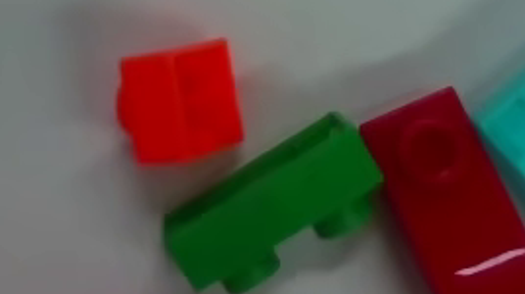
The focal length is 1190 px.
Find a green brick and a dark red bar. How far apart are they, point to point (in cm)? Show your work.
Green brick: pixel (318, 179), depth: about 16.7 cm
Dark red bar: pixel (445, 191), depth: about 17.1 cm
Gap in the image plane: about 1.9 cm
Depth gap = 17.1 - 16.7 = 0.4 cm
Total distance = sqrt(gap in the image plane^2 + depth gap^2) = sqrt(1.9^2 + 0.4^2) = 1.9 cm
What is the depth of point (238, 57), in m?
0.18
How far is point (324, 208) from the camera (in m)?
0.17
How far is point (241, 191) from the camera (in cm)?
16.7
